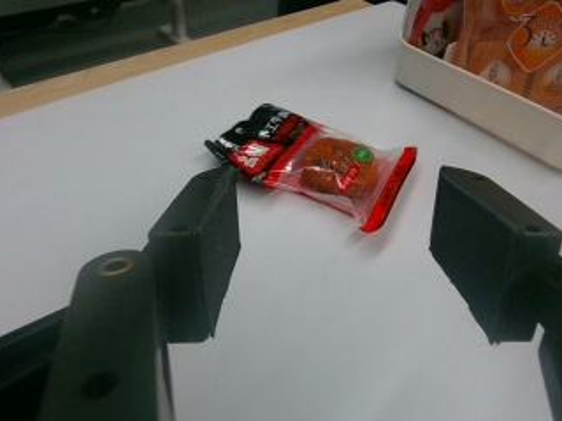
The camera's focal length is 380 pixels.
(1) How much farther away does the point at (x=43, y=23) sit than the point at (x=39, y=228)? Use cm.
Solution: About 151.2 cm further away.
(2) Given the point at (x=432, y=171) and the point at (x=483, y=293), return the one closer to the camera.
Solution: It looks like the point at (x=483, y=293) is nearer.
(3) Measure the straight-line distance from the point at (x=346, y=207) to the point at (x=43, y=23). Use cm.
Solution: Best guess: 203.7 cm.
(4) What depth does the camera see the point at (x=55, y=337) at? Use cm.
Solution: It's about 7.0 cm away.
